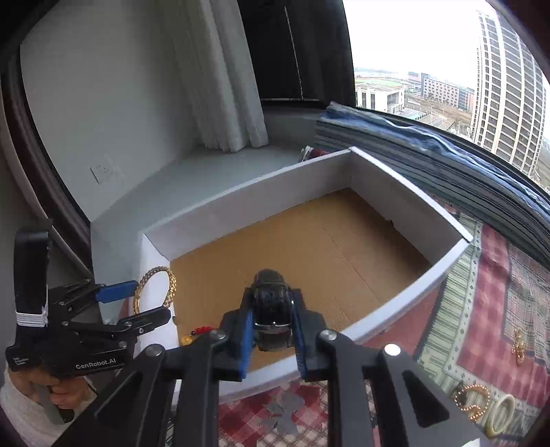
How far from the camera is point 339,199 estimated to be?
0.449 m

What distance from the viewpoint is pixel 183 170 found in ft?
2.485

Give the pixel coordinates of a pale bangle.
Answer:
[499, 416]

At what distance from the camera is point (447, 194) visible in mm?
375

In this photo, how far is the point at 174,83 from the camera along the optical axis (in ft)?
2.170

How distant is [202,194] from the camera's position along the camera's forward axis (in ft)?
1.951

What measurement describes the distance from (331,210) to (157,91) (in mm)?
848

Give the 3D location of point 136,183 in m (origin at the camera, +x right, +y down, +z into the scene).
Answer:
(-0.609, -0.246, 0.791)

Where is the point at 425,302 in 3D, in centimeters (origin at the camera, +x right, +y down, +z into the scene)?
(24.7, 10.3, 26.3)

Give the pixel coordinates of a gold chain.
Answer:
[471, 402]

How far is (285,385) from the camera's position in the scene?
232mm

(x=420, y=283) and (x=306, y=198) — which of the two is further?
(x=306, y=198)

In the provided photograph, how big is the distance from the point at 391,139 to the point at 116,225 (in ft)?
2.938

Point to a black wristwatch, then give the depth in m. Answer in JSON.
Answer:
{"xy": [272, 296], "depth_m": 0.105}

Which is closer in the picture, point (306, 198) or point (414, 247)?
point (414, 247)

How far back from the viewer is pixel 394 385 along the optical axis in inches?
1.78

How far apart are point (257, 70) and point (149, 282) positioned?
89.5cm

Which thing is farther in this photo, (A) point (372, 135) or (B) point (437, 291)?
(A) point (372, 135)

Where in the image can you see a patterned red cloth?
(481, 309)

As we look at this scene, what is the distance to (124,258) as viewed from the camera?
476mm

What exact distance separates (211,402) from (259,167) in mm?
647
